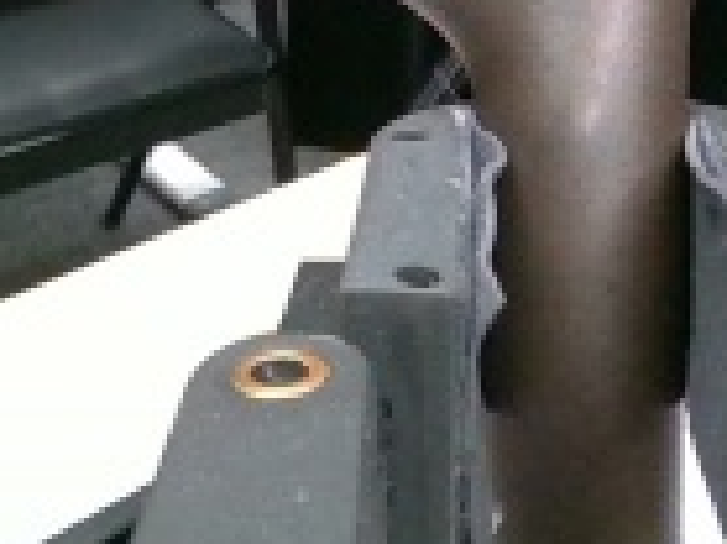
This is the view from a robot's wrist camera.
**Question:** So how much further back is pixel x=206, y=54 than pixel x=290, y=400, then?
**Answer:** 90.0 cm

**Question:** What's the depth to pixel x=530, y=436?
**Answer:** 10.0 cm

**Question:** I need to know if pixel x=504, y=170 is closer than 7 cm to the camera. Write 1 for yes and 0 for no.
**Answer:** 0

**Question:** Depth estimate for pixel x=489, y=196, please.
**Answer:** 9.5 cm

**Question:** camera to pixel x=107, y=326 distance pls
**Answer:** 36.3 cm

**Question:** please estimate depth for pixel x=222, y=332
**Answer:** 35.9 cm

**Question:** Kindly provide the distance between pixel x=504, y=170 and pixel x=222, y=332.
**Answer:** 26.7 cm

